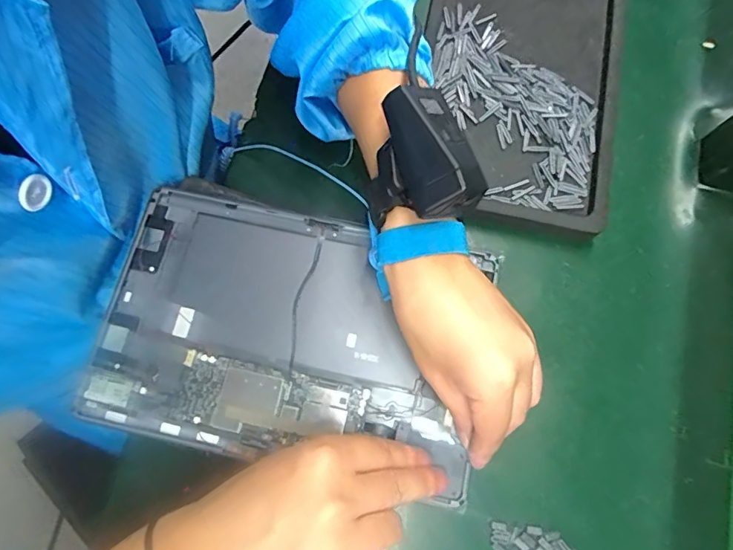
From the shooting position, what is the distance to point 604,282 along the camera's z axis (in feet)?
1.087

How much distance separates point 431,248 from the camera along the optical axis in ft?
0.846

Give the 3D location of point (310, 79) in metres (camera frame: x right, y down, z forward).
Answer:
(-0.033, -0.117, 0.272)

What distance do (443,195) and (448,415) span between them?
5.91 inches

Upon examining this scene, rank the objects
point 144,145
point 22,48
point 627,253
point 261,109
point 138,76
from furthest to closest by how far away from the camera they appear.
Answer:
1. point 261,109
2. point 627,253
3. point 144,145
4. point 138,76
5. point 22,48

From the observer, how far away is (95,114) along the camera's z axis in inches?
9.93

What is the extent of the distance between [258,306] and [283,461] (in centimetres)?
12.5

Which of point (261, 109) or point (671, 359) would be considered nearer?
point (671, 359)

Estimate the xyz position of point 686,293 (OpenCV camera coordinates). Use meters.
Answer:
(0.230, 0.014, 0.327)

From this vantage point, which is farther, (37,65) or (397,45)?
(397,45)

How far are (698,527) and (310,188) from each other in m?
0.347

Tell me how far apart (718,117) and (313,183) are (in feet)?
1.069

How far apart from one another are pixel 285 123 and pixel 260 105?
2.7 centimetres

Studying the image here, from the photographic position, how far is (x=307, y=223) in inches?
12.89

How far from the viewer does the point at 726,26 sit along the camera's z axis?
0.387m

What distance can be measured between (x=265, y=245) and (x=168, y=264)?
6.9 centimetres

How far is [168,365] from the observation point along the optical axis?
302mm

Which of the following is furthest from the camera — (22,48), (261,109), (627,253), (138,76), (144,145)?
(261,109)

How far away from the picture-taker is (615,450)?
0.301 m

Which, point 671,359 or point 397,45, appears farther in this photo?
point 671,359

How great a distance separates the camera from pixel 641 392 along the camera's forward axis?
12.20 inches

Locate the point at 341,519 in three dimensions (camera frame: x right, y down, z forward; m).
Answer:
(-0.011, 0.110, 0.205)

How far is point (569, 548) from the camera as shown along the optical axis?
0.283m
